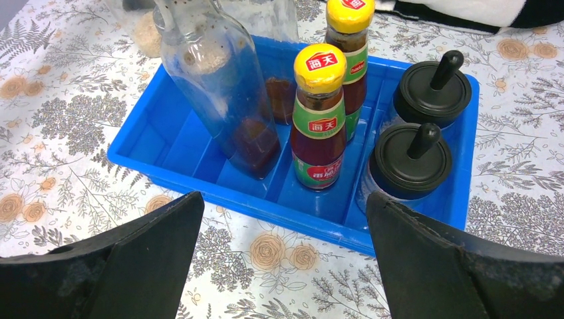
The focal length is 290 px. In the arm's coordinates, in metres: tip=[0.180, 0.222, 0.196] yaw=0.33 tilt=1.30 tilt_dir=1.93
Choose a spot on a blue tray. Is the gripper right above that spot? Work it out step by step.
Blue tray: at (163, 145)
Spot straight below the gripper: (304, 248)
Offset right in the picture ≈ -0.177 m
Offset up in the picture ≈ 0.127 m
Picture right, in the arm's axes = (cos(yaw), sin(yaw)) = (cos(0.33), sin(0.33)) = (0.946, 0.324)
Picture up, in the arm's axes = (-sin(yaw), cos(yaw)) = (-0.324, 0.946)
Move = offset right × picture right + offset up × picture up = -0.177 × (0.946, 0.324) + 0.127 × (-0.324, 0.946) = (-0.209, 0.063) m
Target = tip + move = (0.180, 0.222) + (-0.209, 0.063) = (-0.029, 0.285) m
Length of the move = √((-0.209)² + 0.063²) = 0.218 m
Lined up (within 0.02 m)? 0.218 ≥ 0.02, so no
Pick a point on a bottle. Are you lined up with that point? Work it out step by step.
Bottle: at (318, 135)
Spot straight below the gripper: (304, 248)
Offset right in the picture ≈ 0.020 m
Offset up in the picture ≈ 0.066 m
Picture right, in the arm's axes = (cos(yaw), sin(yaw)) = (cos(0.33), sin(0.33)) = (0.946, 0.324)
Picture up, in the arm's axes = (-sin(yaw), cos(yaw)) = (-0.324, 0.946)
Move = offset right × picture right + offset up × picture up = 0.020 × (0.946, 0.324) + 0.066 × (-0.324, 0.946) = (-0.002, 0.069) m
Target = tip + move = (0.180, 0.222) + (-0.002, 0.069) = (0.178, 0.291) m
Length of the move = √((-0.002)² + 0.069²) = 0.069 m
Lined up (within 0.02 m)? 0.069 ≥ 0.02, so no
